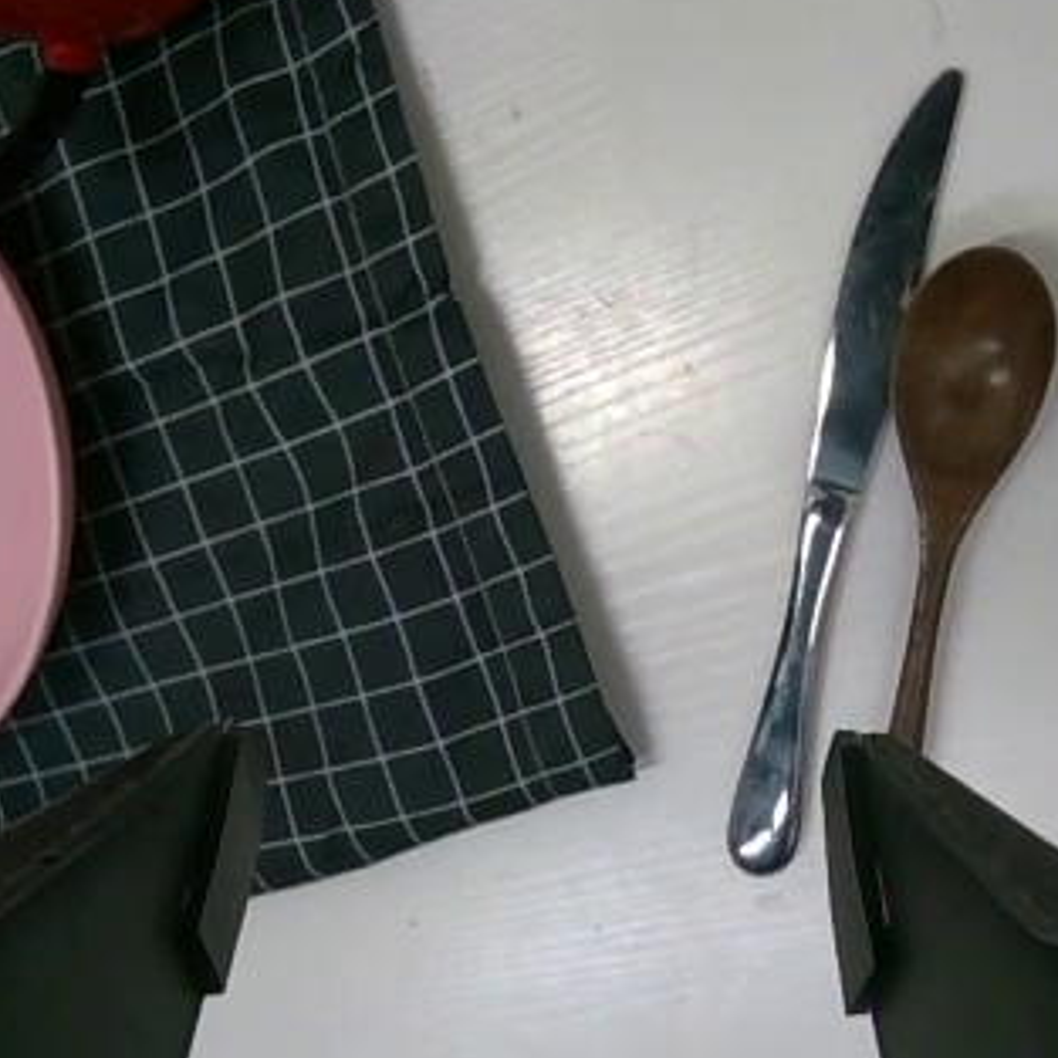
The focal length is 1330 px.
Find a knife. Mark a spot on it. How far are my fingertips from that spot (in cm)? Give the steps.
Where the fingertips would meet: at (535, 759), depth: about 14.9 cm
Knife: at (890, 234), depth: about 28.4 cm
Ahead = object depth - fingertip depth = 28.4 - 14.9 = 13.5 cm
Right of the fingertips: about 7.1 cm
Down from the fingertips: about -9.5 cm
Straight-line distance = sqrt(ahead^2 + right^2 + down^2) = sqrt(13.5^2 + 7.1^2 + (-9.5)^2) = 18.0 cm
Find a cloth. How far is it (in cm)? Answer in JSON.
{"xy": [312, 549], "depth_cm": 33.4}
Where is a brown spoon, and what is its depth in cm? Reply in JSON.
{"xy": [975, 353], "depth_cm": 27.0}
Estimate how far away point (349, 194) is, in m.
0.308
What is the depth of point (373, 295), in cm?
31.0
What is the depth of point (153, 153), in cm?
32.4
